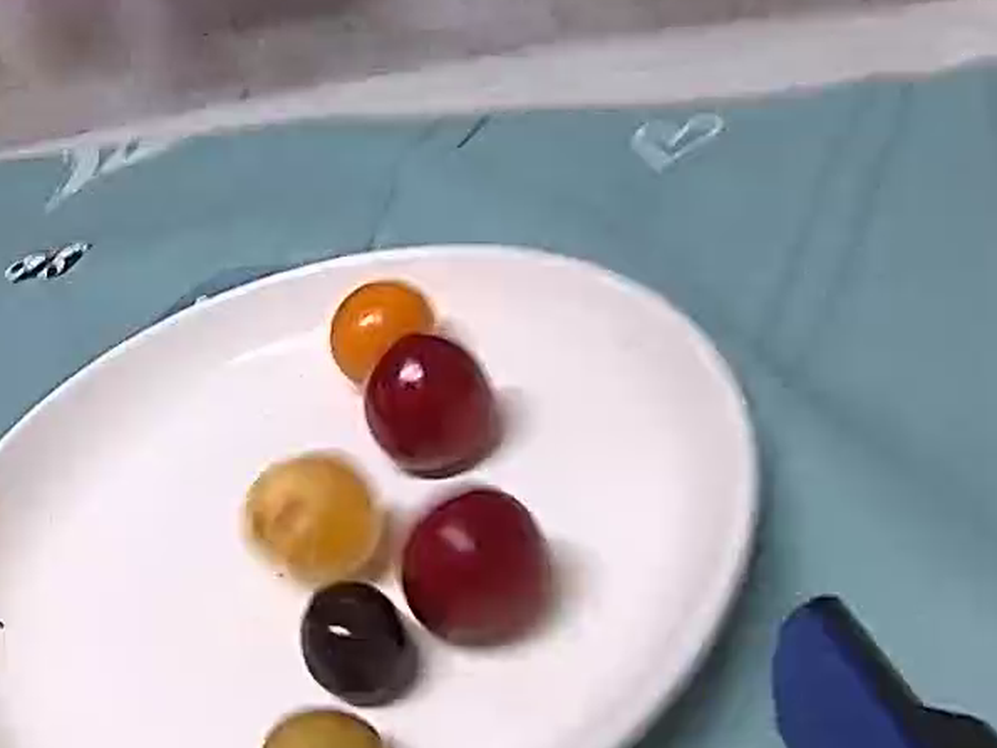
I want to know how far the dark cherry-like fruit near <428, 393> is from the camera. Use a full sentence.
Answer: The range from the camera to the dark cherry-like fruit near <428, 393> is 0.310 metres.
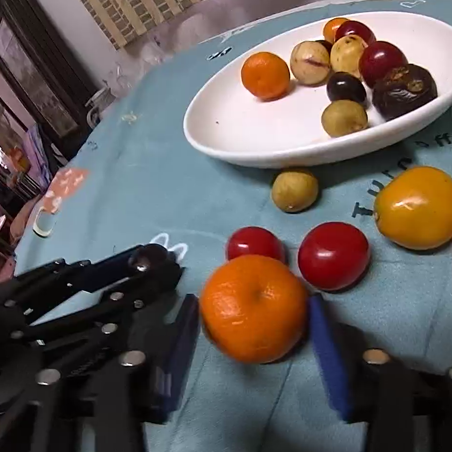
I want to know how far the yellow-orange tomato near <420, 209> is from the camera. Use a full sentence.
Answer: The range from the camera to the yellow-orange tomato near <420, 209> is 0.106 metres.
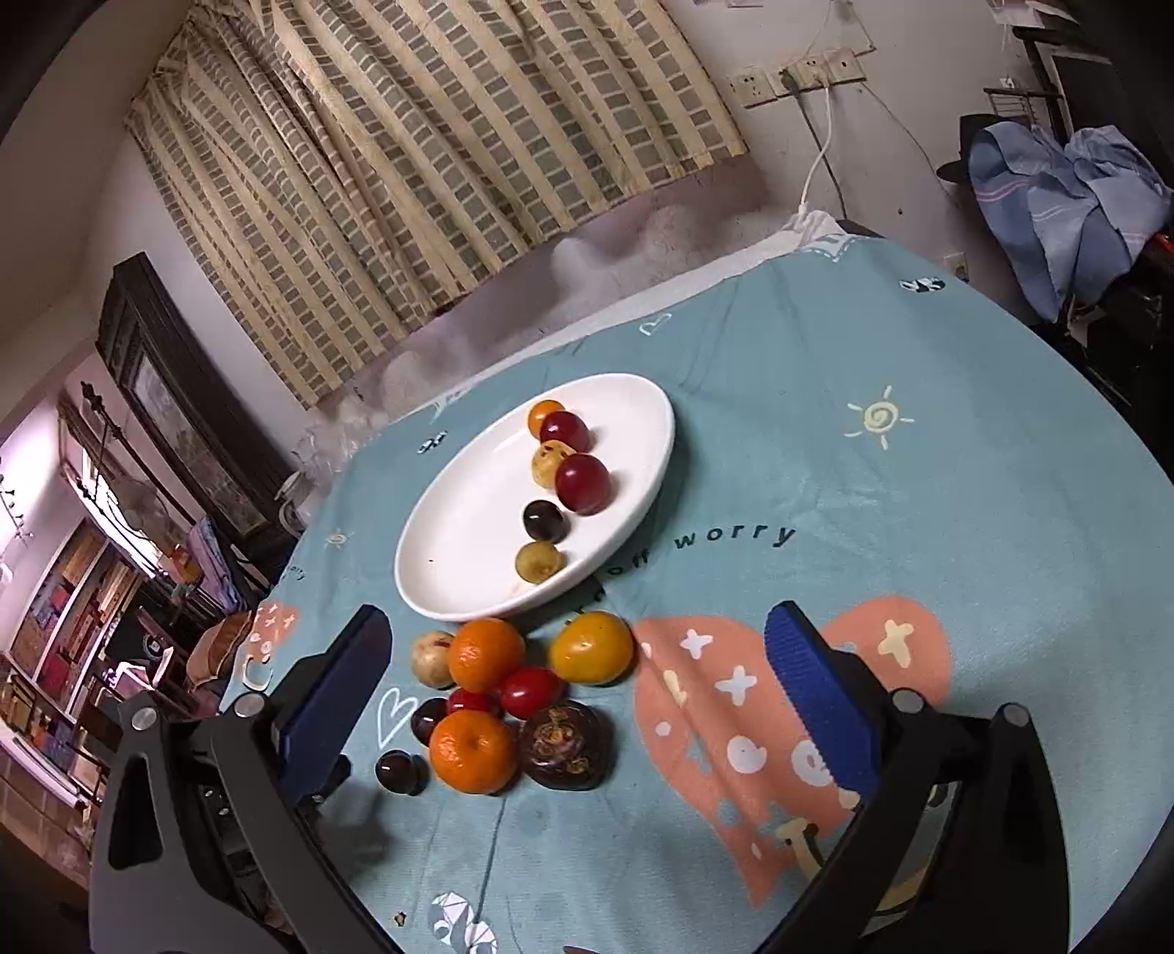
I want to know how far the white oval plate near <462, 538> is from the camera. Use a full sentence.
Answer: The range from the camera to the white oval plate near <462, 538> is 0.384 metres.
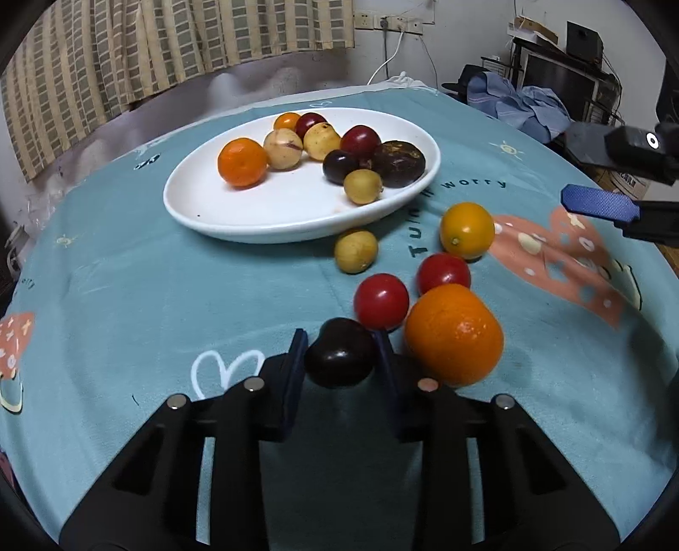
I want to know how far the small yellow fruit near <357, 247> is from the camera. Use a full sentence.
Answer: The range from the camera to the small yellow fruit near <357, 247> is 0.148 metres.
